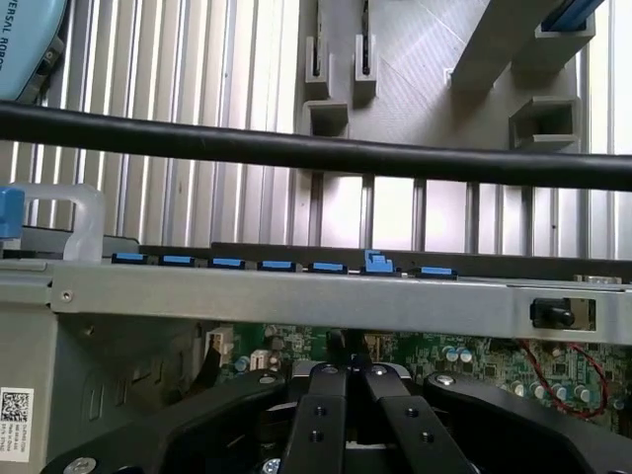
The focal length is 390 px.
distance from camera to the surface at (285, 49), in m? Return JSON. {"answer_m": 0.311}
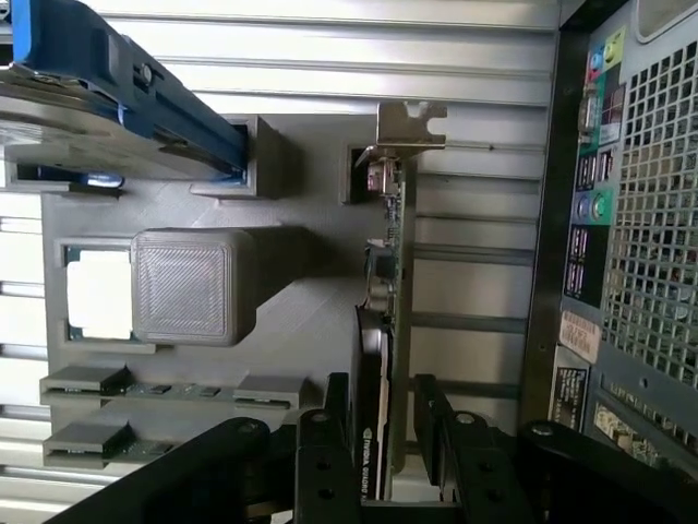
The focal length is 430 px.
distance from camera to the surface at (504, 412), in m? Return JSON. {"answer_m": 0.249}
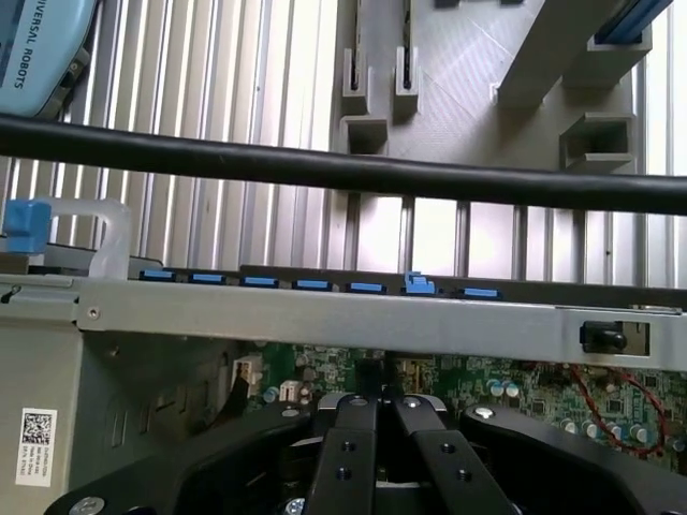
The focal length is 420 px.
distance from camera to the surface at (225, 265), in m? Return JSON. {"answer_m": 0.313}
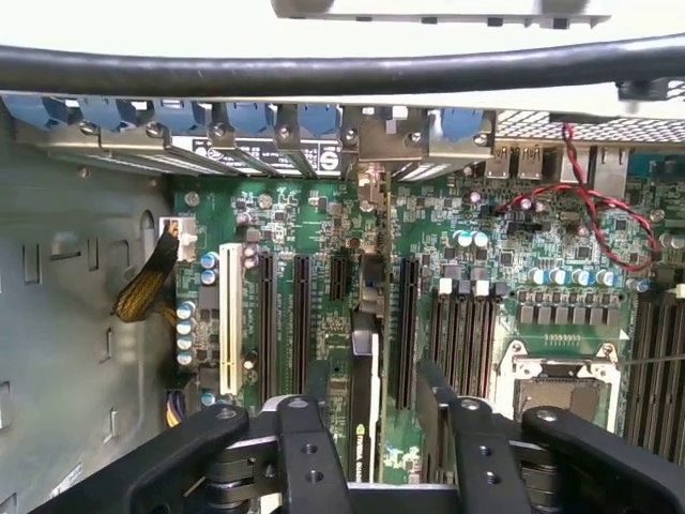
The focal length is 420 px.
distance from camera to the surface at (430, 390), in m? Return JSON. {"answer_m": 0.128}
